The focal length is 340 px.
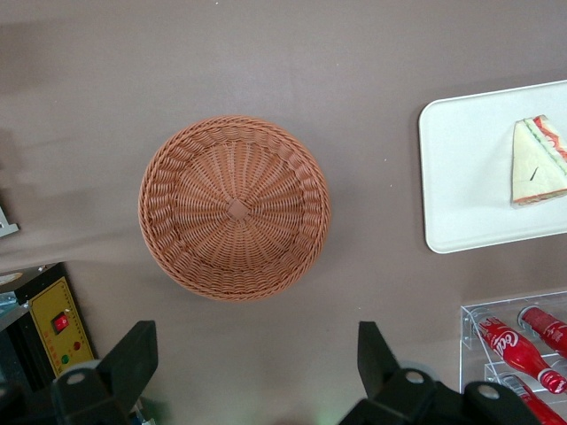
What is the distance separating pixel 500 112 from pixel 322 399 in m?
0.619

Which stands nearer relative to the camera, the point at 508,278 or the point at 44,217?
the point at 44,217

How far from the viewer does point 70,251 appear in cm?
58.1

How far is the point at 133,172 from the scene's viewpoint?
0.556 metres

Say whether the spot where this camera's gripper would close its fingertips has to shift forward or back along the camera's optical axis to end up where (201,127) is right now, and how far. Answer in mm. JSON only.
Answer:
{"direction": "forward", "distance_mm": 332}

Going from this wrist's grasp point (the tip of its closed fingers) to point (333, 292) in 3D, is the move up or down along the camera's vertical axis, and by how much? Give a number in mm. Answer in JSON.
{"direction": "down", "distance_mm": 85}

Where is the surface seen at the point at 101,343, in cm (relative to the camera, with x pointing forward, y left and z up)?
(62.4, 33.7, -23.0)

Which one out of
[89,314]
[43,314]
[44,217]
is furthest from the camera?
[89,314]

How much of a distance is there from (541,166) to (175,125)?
1.885 ft

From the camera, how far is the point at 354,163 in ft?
1.879

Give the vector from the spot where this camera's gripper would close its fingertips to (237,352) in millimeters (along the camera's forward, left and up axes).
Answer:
(482, 78, -203)

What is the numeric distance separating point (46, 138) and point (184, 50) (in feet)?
0.846

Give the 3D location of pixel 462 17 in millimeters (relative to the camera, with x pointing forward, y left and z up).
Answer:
(528, -274, 310)

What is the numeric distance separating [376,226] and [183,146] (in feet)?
1.135

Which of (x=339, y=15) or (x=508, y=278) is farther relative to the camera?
(x=508, y=278)

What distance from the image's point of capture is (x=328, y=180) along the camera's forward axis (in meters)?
0.577

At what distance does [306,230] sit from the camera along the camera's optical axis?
0.564 m

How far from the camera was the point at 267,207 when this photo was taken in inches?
22.39

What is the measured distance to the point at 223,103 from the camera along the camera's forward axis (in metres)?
0.539

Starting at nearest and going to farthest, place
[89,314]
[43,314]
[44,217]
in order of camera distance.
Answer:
[43,314] → [44,217] → [89,314]

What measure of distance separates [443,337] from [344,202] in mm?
340

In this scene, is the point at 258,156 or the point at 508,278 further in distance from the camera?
the point at 508,278

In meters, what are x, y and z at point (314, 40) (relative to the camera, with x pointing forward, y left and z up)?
(0.525, -0.045, 0.271)

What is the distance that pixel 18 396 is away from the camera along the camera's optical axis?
0.336 feet

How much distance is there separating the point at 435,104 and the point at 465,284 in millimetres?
333

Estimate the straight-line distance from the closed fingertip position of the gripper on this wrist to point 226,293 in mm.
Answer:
408

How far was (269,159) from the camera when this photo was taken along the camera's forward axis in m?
0.553
